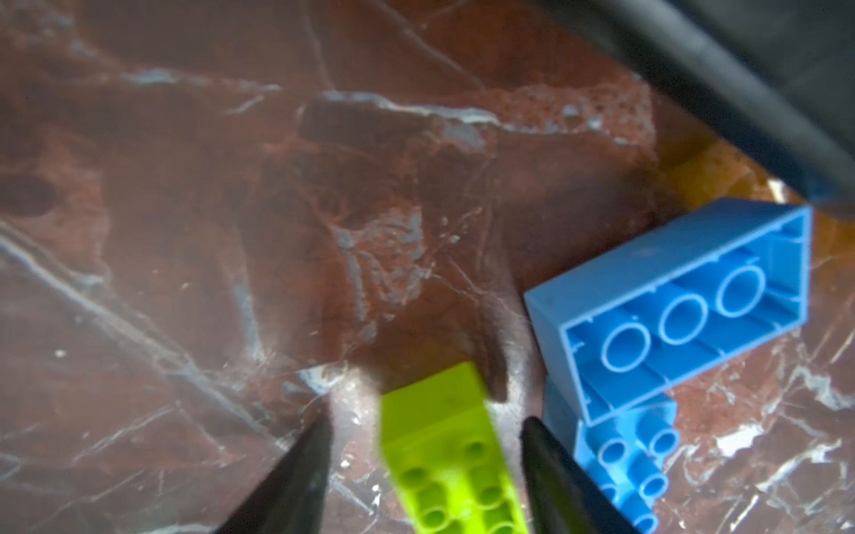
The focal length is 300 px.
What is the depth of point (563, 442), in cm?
9.4
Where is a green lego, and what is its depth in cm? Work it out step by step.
Pixel: (452, 483)
Opposite edges: (392, 479), (499, 447)
Size in pixels = √((499 - 392)² + (479 - 447)²) = 112 px
True size ≈ 2.9 cm
Distance = focal length · true size / size in pixels = 300 · 2.9 / 112 = 7.8 cm
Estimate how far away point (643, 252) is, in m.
0.08
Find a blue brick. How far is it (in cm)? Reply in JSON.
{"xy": [693, 293], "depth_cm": 7.3}
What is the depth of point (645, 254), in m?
0.08
